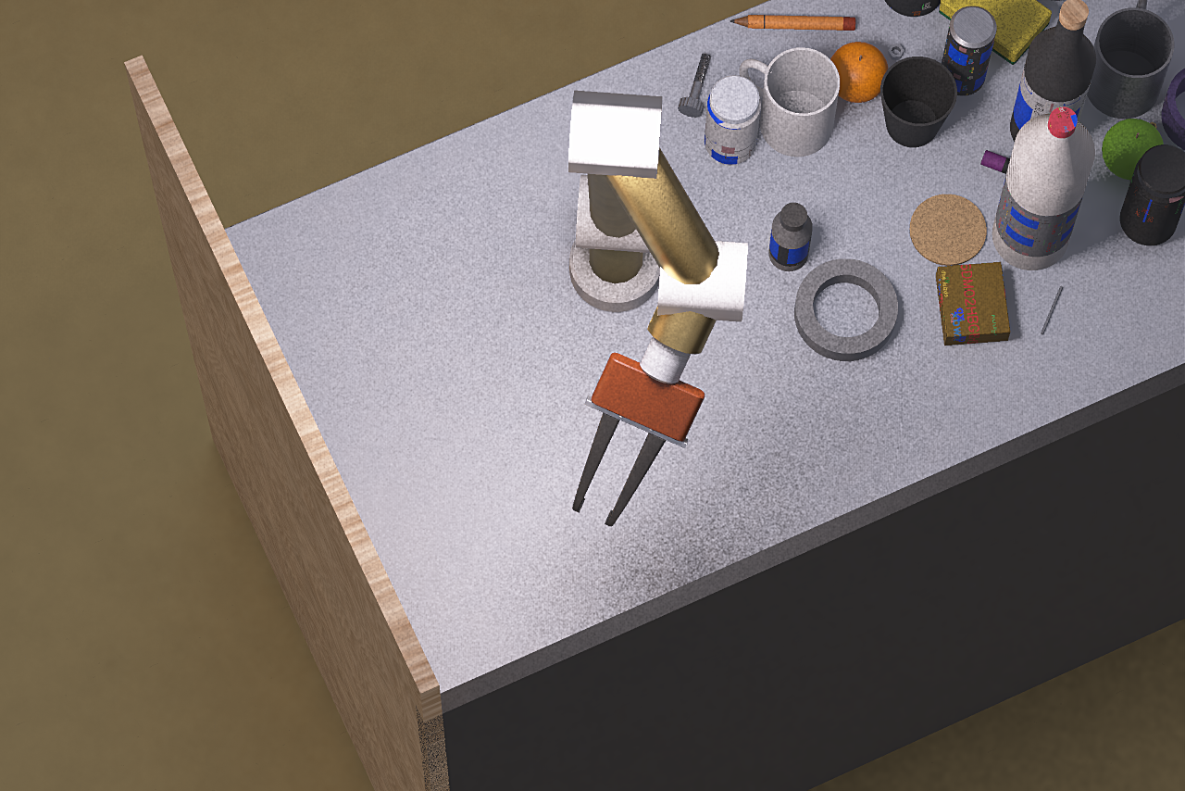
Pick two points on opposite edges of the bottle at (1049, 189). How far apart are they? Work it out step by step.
Physical size ~ 8.6 cm
Edge pixels: (1006, 176), (1081, 199)
Size in pixels = sqrt((1081 - 1006)**2 + (199 - 176)**2) = 78 px
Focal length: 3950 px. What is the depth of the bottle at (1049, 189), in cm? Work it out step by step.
Depth = focal length * physical size / size in pixels = 3950 * 8.6 / 78 = 435.5 cm
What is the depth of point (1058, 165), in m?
4.242
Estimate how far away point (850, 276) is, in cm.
445.3
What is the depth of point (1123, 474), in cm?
424.4
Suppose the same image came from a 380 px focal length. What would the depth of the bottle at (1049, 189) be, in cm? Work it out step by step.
Depth = focal length * physical size / size in pixels = 380 * 8.6 / 78 = 41.9 cm
